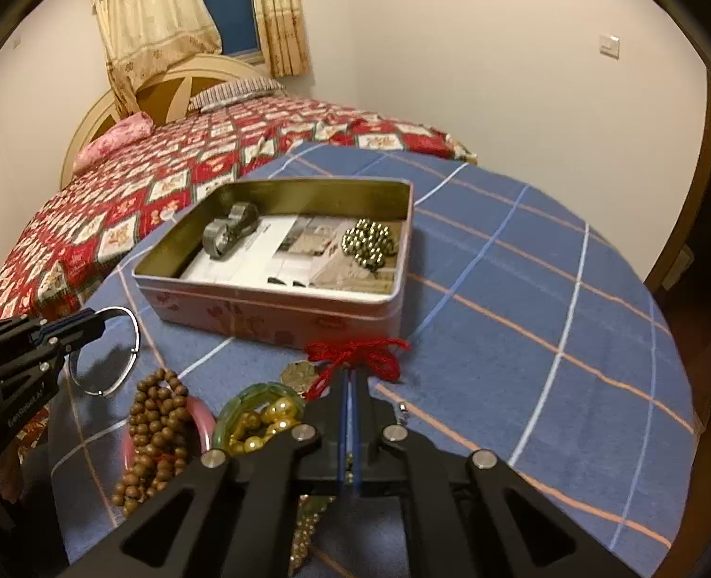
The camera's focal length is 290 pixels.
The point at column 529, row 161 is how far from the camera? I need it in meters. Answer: Around 1.083 meters.
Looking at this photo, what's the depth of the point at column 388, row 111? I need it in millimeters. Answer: I'd estimate 1846 millimeters.
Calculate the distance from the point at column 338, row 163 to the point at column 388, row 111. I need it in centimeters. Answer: Looks like 190.9 centimeters.
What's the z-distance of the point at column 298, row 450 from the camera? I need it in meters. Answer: It's 0.068 meters away.
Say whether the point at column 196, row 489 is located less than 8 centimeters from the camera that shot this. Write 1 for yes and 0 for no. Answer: 1
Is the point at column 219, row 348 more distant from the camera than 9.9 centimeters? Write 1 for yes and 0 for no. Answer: 1
